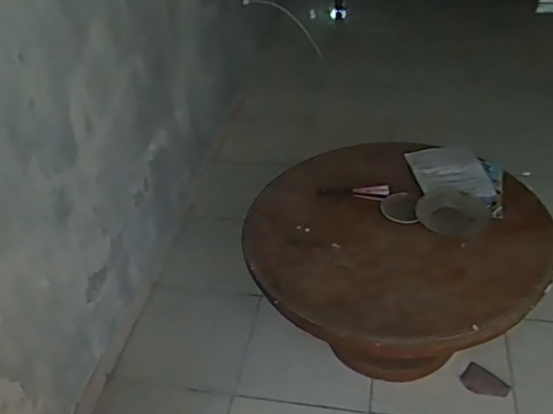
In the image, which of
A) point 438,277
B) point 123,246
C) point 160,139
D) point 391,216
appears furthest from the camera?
point 160,139

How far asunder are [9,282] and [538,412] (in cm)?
139.6

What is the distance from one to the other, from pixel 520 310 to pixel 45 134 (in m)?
1.17

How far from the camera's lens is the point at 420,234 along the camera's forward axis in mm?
1551

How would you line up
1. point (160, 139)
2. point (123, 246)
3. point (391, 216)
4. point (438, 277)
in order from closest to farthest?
point (438, 277) < point (391, 216) < point (123, 246) < point (160, 139)

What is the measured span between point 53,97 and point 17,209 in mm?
283

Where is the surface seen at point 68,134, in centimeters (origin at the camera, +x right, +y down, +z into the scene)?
(-52.3, -18.3, 148.6)

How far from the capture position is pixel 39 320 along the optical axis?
141.8cm

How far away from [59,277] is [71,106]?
0.43 meters

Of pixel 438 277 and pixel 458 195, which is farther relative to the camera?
pixel 458 195

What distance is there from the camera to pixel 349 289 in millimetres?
1458

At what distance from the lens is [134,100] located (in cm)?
184.2

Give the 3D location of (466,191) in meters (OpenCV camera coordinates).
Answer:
(0.540, -0.044, 1.681)

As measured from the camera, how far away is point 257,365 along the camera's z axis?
1.73 meters

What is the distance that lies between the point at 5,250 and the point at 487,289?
1.12 metres

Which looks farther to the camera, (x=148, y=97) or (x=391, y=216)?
(x=148, y=97)

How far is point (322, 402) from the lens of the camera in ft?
5.64

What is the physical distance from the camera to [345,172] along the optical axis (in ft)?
5.79

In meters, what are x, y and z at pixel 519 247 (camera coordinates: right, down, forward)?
(0.628, 0.105, 1.531)

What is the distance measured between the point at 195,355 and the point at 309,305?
54.8 cm

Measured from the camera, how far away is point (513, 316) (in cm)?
134.1

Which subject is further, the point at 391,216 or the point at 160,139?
the point at 160,139

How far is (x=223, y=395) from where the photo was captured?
5.565 feet
